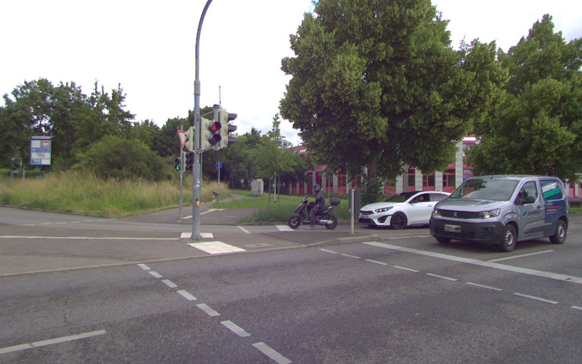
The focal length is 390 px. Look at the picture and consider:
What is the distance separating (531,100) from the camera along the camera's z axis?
25031 millimetres

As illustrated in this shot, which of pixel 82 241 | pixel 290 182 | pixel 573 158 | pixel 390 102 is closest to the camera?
pixel 82 241

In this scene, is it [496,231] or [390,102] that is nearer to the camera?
[496,231]

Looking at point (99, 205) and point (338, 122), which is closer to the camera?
point (338, 122)

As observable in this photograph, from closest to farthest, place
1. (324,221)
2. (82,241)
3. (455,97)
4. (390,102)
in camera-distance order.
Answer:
(82,241), (324,221), (455,97), (390,102)

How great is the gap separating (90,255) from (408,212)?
36.2ft

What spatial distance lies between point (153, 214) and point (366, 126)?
426 inches

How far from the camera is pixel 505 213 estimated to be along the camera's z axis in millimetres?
9424

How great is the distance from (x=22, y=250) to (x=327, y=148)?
45.5 feet

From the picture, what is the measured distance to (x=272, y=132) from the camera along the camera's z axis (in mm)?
27602

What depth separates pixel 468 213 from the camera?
9.70 metres

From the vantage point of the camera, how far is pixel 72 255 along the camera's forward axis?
732 centimetres

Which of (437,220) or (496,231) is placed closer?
(496,231)

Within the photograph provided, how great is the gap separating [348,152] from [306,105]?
10.4 feet

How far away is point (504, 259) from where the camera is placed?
8384 mm

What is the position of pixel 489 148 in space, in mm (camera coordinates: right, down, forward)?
(12868, -2061, 27010)

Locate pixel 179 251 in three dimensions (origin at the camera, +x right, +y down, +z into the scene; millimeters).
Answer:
(-2382, 1421, 8246)

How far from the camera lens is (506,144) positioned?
2690 cm

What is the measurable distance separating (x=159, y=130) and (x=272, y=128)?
30599 millimetres

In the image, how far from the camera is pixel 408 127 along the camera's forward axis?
18258mm

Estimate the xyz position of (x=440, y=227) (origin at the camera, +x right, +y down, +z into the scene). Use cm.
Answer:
(368, 108, 1020)

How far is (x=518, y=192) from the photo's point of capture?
9.93 m

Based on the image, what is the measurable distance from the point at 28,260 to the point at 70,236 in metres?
3.05
